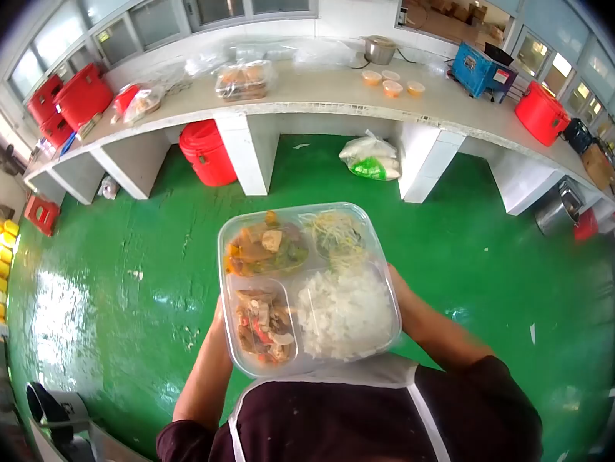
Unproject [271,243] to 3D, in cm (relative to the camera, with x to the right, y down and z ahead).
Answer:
(-5.1, 1.7, 33.2)

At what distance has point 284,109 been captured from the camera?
978 millimetres

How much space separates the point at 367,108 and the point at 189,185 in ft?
4.858

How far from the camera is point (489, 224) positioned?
5.546 ft

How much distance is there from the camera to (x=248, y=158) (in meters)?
1.248

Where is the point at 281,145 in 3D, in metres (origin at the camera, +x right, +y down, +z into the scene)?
(-0.223, -0.721, 1.906)

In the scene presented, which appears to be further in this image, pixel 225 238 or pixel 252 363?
pixel 225 238

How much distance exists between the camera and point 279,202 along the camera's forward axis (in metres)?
1.596

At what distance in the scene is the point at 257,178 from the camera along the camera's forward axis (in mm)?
1416

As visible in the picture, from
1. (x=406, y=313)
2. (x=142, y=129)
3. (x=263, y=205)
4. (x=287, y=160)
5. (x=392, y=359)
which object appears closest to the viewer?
(x=392, y=359)

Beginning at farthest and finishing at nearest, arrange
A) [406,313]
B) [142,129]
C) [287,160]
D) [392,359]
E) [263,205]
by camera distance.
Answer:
[287,160] → [263,205] → [142,129] → [406,313] → [392,359]

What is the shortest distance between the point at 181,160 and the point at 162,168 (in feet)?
0.698

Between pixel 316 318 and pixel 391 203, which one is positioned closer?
pixel 316 318

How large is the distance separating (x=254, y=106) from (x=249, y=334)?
99.9 cm

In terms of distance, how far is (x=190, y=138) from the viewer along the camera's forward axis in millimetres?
1362

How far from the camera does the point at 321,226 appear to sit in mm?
354

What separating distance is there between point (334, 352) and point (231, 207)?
1525mm

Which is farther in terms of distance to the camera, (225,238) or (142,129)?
(142,129)

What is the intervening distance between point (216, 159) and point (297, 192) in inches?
23.27

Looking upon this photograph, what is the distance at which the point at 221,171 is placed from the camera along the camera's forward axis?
144.5 centimetres

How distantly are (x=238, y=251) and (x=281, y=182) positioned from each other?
1.442 m

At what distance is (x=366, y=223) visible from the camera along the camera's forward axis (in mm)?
360

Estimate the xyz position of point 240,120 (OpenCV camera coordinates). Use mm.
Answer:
(-322, -531, 1009)
